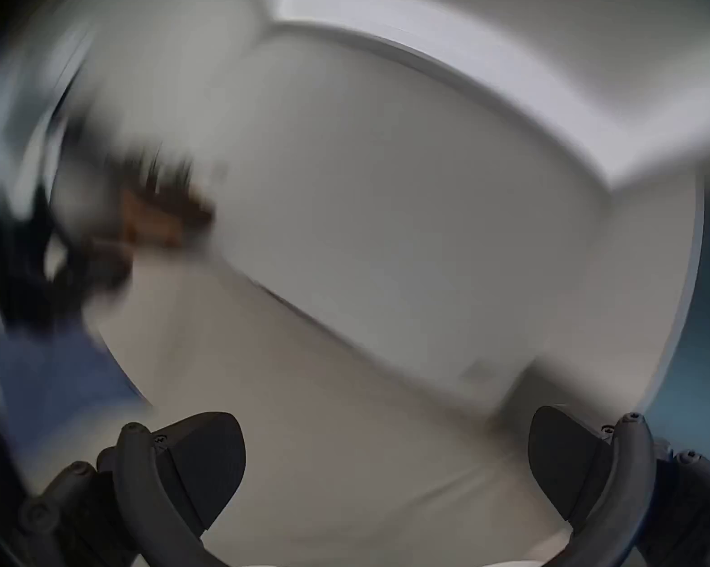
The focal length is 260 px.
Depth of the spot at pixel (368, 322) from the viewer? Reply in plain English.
The image puts the spot at pixel (368, 322) at a depth of 44.3 inches.
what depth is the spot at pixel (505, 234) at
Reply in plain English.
Measured from the camera, the spot at pixel (505, 234) is 34.6 inches away.
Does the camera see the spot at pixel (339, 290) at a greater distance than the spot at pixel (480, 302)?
Yep.
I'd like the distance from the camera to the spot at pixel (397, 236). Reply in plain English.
The range from the camera to the spot at pixel (397, 236) is 39.7 inches.
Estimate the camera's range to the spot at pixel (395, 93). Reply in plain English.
The depth of the spot at pixel (395, 93) is 34.1 inches.
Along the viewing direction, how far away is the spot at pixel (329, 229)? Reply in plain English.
The distance between the lens and the spot at pixel (329, 229) is 42.6 inches.
